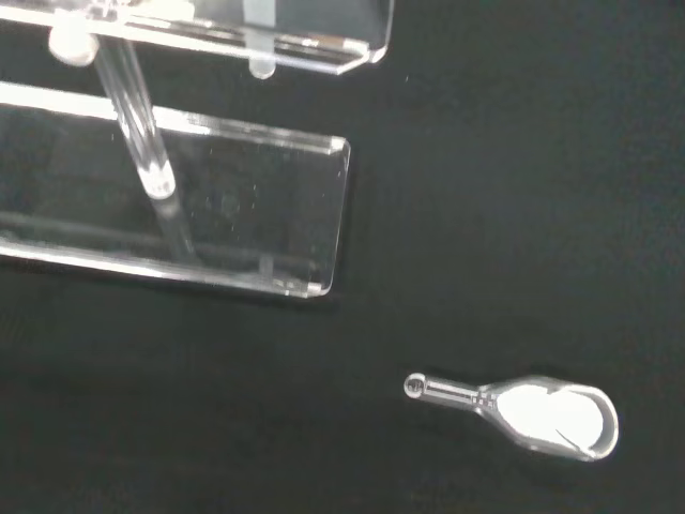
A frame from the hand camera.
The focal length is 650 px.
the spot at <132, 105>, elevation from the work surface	3.4 inches
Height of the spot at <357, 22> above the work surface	7.3 inches
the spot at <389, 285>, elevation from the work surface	0.0 inches
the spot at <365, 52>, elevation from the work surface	7.4 inches
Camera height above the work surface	13.2 inches
